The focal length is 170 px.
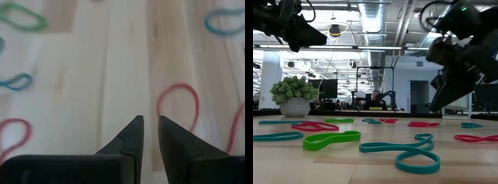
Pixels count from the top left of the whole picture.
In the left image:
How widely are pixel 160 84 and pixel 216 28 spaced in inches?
3.44

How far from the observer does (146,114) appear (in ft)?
0.48

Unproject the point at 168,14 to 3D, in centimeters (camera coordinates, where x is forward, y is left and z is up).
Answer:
(18.4, -5.2, 8.7)

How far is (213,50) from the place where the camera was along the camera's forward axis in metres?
0.16

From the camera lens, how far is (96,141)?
0.477ft

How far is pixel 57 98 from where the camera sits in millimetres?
168

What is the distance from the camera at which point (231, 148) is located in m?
0.12

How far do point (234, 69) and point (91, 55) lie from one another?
0.14 m

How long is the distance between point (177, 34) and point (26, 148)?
0.601 feet

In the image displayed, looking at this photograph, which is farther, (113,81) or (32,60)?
(32,60)

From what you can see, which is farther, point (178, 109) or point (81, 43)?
point (81, 43)

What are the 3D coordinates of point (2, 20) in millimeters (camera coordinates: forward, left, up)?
(223, 151, 91)

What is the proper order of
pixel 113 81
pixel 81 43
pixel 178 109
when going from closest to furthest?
1. pixel 178 109
2. pixel 113 81
3. pixel 81 43

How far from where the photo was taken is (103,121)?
0.495 feet

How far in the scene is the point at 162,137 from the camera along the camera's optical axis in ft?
0.30

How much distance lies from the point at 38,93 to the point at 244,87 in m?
0.20

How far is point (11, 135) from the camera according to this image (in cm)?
16.1
